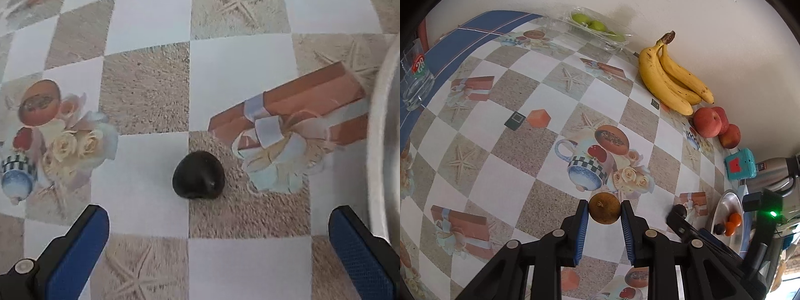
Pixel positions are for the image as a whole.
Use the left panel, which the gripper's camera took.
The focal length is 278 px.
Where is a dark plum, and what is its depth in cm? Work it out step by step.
Position in the image: (198, 175)
Endpoints: (172, 175), (225, 175)
Size in the image = 225 - 172 = 53 px
Physical size ≈ 2.6 cm
Distance = focal length · physical size / size in the image = 278 · 2.6 / 53 = 13.6 cm
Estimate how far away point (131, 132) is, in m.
0.169
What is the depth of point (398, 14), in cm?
15.9
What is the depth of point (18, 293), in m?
0.050
